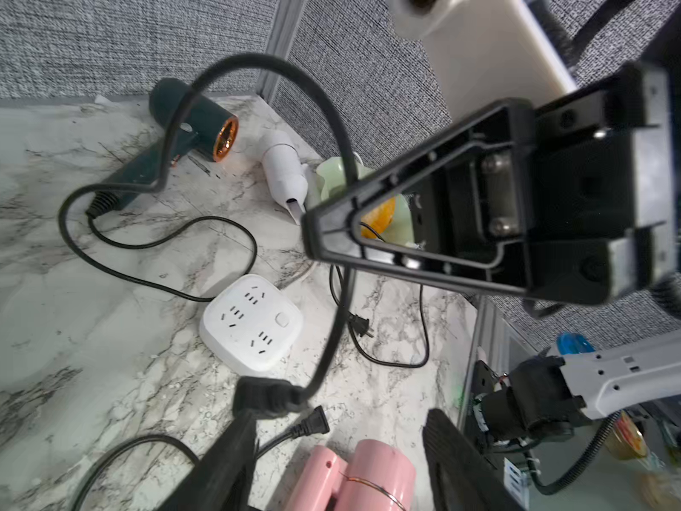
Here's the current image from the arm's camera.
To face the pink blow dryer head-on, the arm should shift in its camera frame down.
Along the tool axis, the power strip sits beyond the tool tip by 192 mm.
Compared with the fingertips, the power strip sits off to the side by 93 mm to the left.
